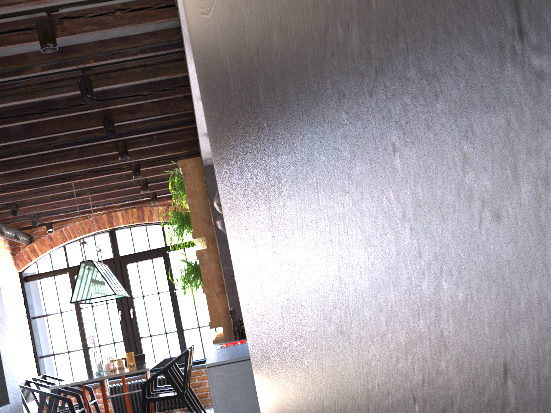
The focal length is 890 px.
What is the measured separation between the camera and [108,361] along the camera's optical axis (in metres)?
8.76

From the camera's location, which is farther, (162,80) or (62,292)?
(62,292)

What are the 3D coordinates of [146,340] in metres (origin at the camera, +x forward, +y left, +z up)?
(47.45, 6.96, -7.22)

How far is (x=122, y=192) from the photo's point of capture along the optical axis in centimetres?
1012

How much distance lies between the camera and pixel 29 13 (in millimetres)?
4423

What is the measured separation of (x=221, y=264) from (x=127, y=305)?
3.66 meters

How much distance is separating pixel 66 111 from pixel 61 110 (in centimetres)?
3

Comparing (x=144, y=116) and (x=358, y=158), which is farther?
(x=144, y=116)

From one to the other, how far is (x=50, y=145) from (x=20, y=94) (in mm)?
1555

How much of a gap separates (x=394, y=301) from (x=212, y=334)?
48312mm

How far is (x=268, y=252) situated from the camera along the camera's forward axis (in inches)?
31.7

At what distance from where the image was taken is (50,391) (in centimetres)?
932

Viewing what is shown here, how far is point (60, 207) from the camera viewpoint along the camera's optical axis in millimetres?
10064

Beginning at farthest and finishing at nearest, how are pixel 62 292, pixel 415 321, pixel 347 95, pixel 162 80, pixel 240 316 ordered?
pixel 62 292
pixel 240 316
pixel 162 80
pixel 347 95
pixel 415 321

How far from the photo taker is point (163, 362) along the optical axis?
11128 millimetres

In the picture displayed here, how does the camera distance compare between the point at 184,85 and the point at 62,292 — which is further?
the point at 62,292

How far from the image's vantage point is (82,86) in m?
5.46

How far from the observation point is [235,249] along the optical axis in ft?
6.71

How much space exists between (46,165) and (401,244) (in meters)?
7.62

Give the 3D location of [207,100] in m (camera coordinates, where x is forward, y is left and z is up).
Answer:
(2.04, 0.15, 0.24)

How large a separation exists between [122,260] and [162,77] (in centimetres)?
606

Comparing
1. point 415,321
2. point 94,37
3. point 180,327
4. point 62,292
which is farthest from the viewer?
point 62,292

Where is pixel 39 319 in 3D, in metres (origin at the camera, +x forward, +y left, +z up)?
(12.01, 3.21, -1.54)
